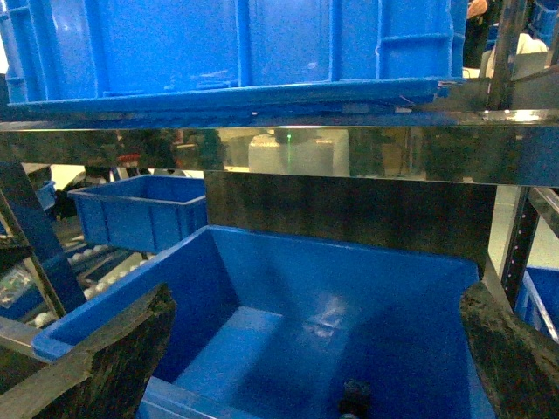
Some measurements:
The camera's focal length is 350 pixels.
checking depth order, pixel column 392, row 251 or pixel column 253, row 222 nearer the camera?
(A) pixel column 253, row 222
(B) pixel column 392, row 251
(B) pixel column 392, row 251
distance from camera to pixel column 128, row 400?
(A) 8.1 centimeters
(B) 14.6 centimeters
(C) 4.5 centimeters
(A) 8.1 centimeters
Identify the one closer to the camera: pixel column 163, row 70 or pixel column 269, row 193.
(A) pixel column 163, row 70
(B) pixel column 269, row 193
(A) pixel column 163, row 70
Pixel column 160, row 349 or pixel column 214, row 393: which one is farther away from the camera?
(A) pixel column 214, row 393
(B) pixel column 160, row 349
(A) pixel column 214, row 393
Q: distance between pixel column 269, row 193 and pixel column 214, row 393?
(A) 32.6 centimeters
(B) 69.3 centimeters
(A) 32.6 centimeters
